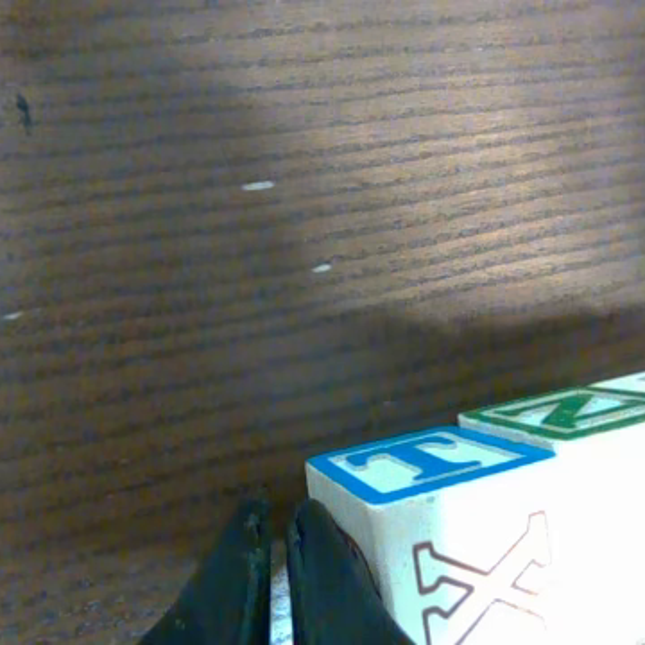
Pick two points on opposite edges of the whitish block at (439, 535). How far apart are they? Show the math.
Actual span ~ 2.7 cm
Edge pixels: (348, 535), (549, 535)
Apparent span = 549 - 348 = 201 px
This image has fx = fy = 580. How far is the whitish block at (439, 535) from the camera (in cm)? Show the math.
Depth = focal length * actual span / apparent span = 580 * 2.7 / 201 = 7.8 cm
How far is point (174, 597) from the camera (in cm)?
9.4
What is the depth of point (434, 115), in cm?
10.9
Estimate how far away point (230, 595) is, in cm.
6.3
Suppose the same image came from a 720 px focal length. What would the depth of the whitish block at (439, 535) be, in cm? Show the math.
Depth = focal length * actual span / apparent span = 720 * 2.7 / 201 = 9.7 cm
